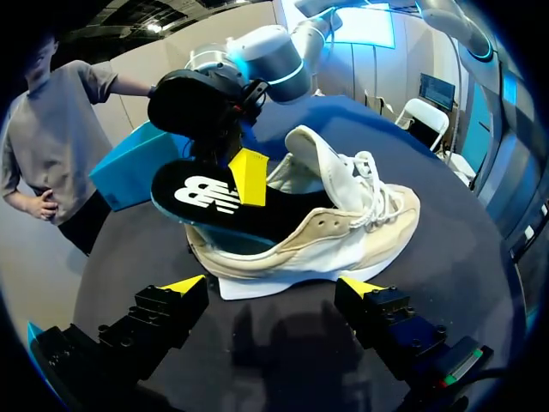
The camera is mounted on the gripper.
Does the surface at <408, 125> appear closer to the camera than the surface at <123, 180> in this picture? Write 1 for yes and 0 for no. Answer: 0
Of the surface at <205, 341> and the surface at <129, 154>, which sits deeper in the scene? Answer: the surface at <129, 154>
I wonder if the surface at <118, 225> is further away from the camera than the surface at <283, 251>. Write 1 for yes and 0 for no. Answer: 1
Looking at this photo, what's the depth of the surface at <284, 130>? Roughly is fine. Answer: 512 mm
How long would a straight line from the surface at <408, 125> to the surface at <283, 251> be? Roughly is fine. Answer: 2122 mm
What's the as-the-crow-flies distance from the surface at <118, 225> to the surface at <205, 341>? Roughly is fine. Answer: 374 mm
